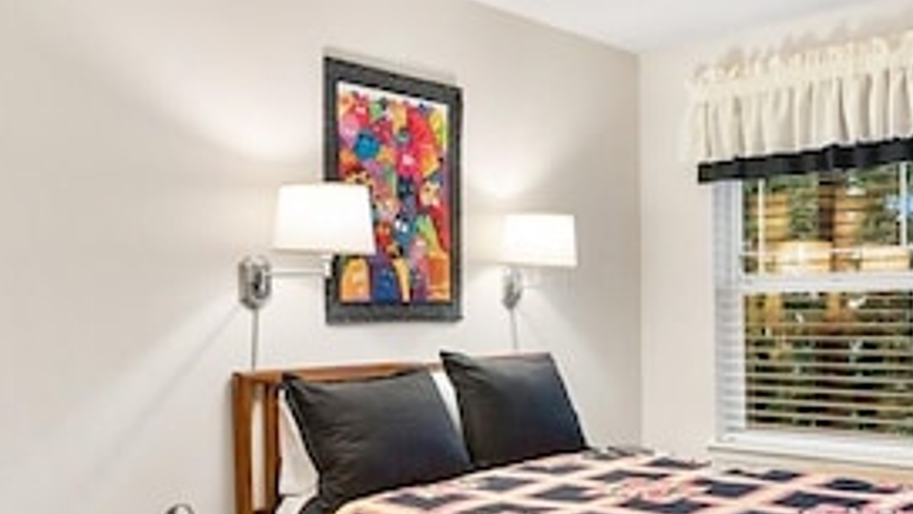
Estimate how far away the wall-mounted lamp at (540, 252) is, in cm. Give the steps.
Edge pixels: (516, 212), (516, 314)
Physical size ≈ 40.0 cm
Size in pixels = 314 - 212 = 102 px
Focal length ≈ 1030 px
Distance = focal length · physical size / size in pixels = 1030 · 40.0 / 102 = 403.9 cm
